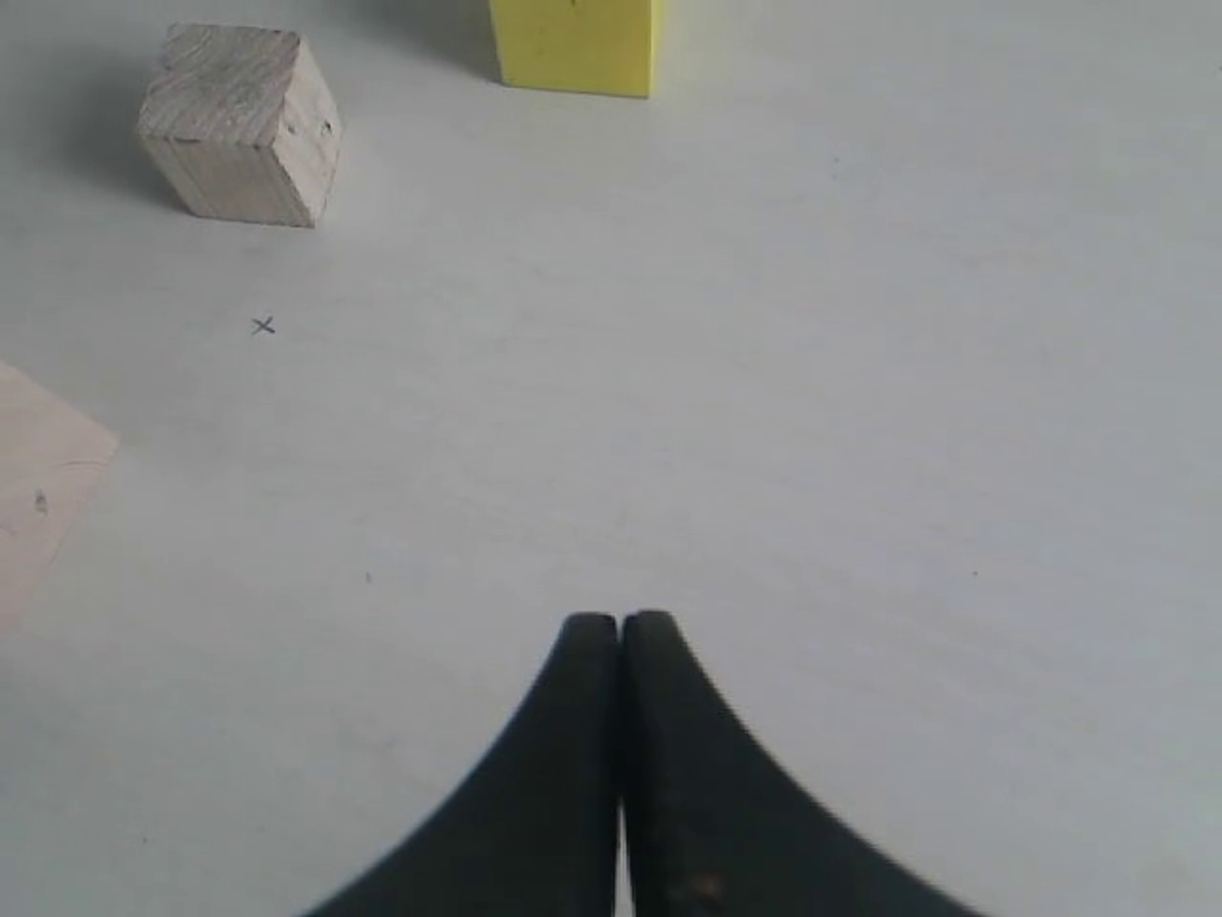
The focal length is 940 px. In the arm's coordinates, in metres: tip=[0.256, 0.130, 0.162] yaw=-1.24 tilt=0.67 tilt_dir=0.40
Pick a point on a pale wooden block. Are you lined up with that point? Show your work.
Pale wooden block: at (58, 453)
Going straight down, the gripper lands at: (627, 707)
Gap right in the image ≈ -0.185 m
Gap up in the image ≈ 0.076 m
Image right, in the arm's axes = (cos(yaw), sin(yaw)) = (cos(-1.24), sin(-1.24)) = (0.325, -0.946)
Image up, in the arm's axes = (-sin(yaw), cos(yaw)) = (0.946, 0.325)
Move = gap right · image right + gap up · image up = -0.185 · (0.325, -0.946) + 0.076 · (0.946, 0.325) = (0.012, 0.200) m
New position = tip + move = (0.256, 0.130) + (0.012, 0.200) = (0.268, 0.330) m
Distance to move = √(0.012² + 0.200²) = 0.200 m
Lined up (within 0.02 m)? 0.200 ≥ 0.02, so no
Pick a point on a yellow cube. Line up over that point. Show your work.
Yellow cube: at (579, 46)
Going straight down, the gripper lands at: (627, 707)
Gap right in the image ≈ -0.020 m
Gap up in the image ≈ 0.241 m
Image right, in the arm's axes = (cos(yaw), sin(yaw)) = (cos(-1.24), sin(-1.24)) = (0.325, -0.946)
Image up, in the arm's axes = (-sin(yaw), cos(yaw)) = (0.946, 0.325)
Move = gap right · image right + gap up · image up = -0.020 · (0.325, -0.946) + 0.241 · (0.946, 0.325) = (0.221, 0.097) m
New position = tip + move = (0.256, 0.130) + (0.221, 0.097) = (0.477, 0.227) m
Distance to move = √(0.221² + 0.097²) = 0.241 m
Lined up before the move (within 0.02 m)? 0.241 ≥ 0.02, so no
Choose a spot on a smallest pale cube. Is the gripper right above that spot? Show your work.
Smallest pale cube: at (239, 119)
Going straight down, the gripper lands at: (627, 707)
Gap right in the image ≈ -0.134 m
Gap up in the image ≈ 0.191 m
Image right, in the arm's axes = (cos(yaw), sin(yaw)) = (cos(-1.24), sin(-1.24)) = (0.325, -0.946)
Image up, in the arm's axes = (-sin(yaw), cos(yaw)) = (0.946, 0.325)
Move = gap right · image right + gap up · image up = -0.134 · (0.325, -0.946) + 0.191 · (0.946, 0.325) = (0.137, 0.189) m
New position = tip + move = (0.256, 0.130) + (0.137, 0.189) = (0.393, 0.319) m
Distance to move = √(0.137² + 0.189²) = 0.233 m
Lined up (within 0.02 m)? 0.233 ≥ 0.02, so no
